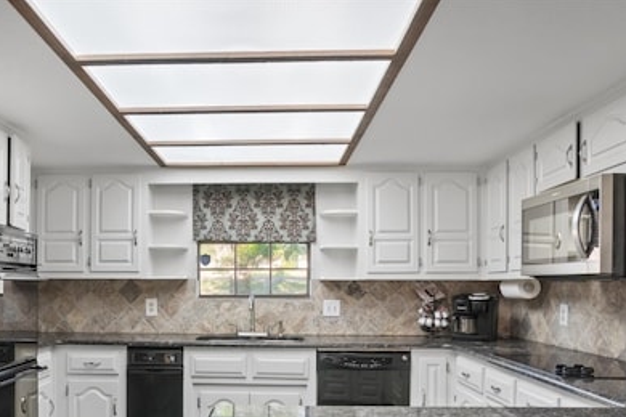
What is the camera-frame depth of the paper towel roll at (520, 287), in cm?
369.1
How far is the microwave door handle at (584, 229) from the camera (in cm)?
248.4
